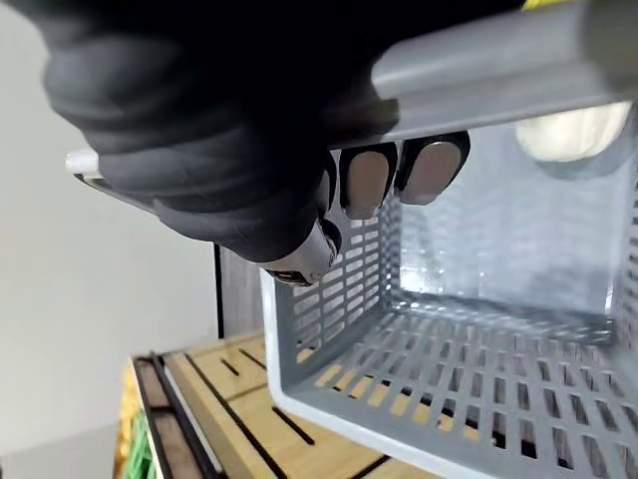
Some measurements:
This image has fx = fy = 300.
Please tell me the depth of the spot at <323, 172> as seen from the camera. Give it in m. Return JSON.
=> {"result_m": 0.083}
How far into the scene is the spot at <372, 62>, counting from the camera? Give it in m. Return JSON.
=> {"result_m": 0.063}
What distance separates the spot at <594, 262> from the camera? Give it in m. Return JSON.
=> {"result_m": 0.264}
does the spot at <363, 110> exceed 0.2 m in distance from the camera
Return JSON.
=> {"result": false}
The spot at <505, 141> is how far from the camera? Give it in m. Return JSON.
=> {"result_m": 0.295}
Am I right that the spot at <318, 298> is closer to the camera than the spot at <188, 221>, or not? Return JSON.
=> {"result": false}
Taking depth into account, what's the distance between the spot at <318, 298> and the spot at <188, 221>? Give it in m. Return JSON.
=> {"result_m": 0.213}
